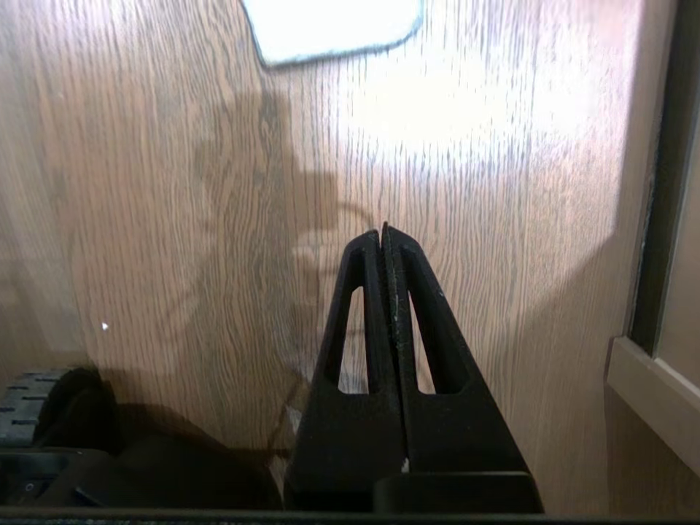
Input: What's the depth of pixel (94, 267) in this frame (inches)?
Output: 19.9
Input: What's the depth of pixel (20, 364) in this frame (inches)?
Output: 21.3
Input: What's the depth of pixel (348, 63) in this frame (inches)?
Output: 17.7
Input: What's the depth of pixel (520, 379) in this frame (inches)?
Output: 21.9
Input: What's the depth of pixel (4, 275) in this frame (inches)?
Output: 20.0
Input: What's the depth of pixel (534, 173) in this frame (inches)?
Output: 19.1
